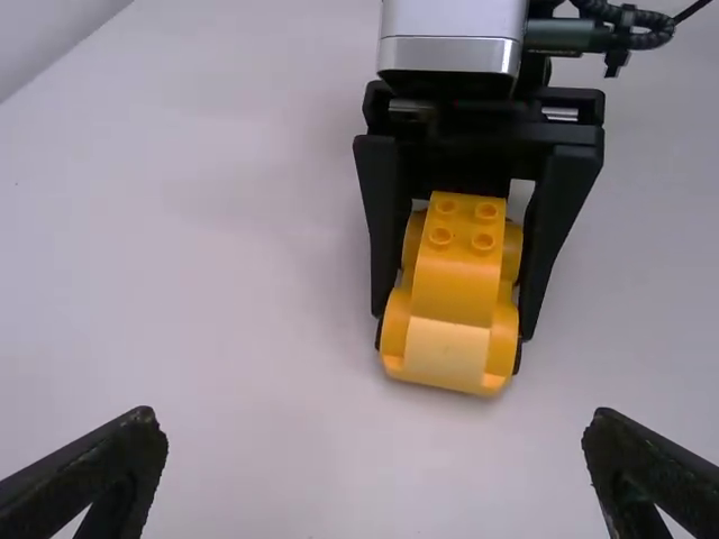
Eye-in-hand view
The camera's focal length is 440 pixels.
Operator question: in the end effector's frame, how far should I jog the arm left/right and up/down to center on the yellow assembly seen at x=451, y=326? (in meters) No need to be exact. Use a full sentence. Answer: To line the gripper up with the yellow assembly seen at x=451, y=326 in its own frame, it should move 0.03 meters right and 0.02 meters down.
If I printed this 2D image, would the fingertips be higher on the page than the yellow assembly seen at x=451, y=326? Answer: No.
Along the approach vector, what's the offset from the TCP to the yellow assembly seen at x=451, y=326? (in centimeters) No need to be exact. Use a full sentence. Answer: Projected onto the approach axis, the distance from the fingertips to the yellow assembly seen at x=451, y=326 comes to 8 centimeters.
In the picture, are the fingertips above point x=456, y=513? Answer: Yes.
